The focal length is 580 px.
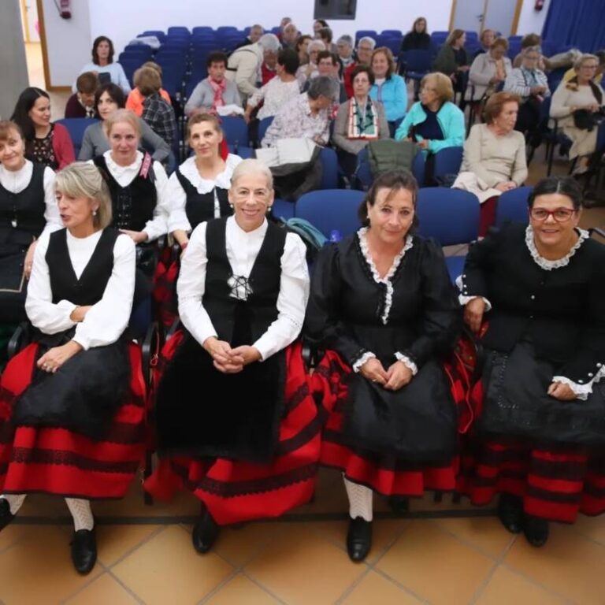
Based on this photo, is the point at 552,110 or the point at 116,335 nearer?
the point at 116,335

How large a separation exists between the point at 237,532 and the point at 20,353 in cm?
104

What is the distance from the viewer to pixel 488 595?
201 centimetres

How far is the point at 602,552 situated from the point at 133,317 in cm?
207

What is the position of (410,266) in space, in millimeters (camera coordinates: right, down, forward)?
(406, -134, 2186)

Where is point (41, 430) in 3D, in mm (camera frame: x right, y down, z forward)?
(-852, 418, 1901)

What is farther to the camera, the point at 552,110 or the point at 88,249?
the point at 552,110

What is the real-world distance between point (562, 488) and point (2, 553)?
1989mm

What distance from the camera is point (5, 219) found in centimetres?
273

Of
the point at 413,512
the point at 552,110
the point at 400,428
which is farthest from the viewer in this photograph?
the point at 552,110

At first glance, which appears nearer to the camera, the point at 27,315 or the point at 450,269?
the point at 27,315

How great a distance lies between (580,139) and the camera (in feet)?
18.3

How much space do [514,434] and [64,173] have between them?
1873mm

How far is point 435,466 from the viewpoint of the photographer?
2029 millimetres

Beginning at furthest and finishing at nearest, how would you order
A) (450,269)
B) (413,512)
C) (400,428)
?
(450,269) > (413,512) > (400,428)

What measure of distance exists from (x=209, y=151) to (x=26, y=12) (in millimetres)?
17264

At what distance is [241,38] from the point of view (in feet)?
34.2

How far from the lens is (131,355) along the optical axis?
7.13 ft

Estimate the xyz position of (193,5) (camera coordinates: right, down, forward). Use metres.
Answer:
(-2.21, -6.01, 11.82)

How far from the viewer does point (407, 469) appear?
2.00m

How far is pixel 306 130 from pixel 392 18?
9580 mm

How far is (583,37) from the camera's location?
39.0 feet

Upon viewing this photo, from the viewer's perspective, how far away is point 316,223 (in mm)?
3158
